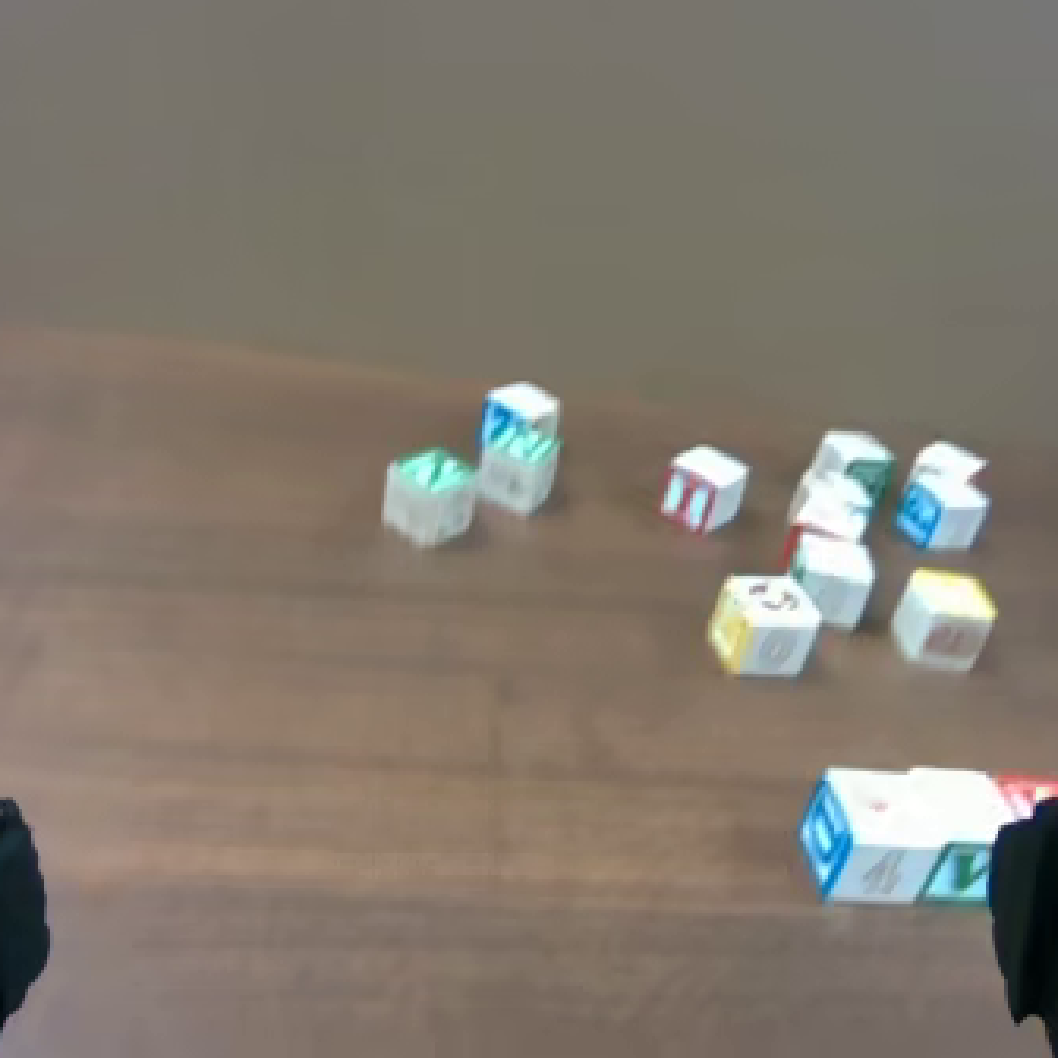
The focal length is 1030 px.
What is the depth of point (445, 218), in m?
0.585
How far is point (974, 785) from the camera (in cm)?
33.5
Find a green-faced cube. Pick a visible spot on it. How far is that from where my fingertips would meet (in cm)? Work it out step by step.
Where the fingertips would meet: at (523, 854), depth ~ 9.5 cm
Green-faced cube: at (521, 461), depth ~ 48.9 cm
Ahead = object depth - fingertip depth = 48.9 - 9.5 = 39.4 cm
Right of the fingertips ~ -0.5 cm
Down from the fingertips ~ -4.9 cm
Straight-line distance = sqrt(ahead**2 + right**2 + down**2) = sqrt(39.4**2 + (-0.5)**2 + (-4.9)**2) = 39.7 cm
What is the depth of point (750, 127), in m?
0.574
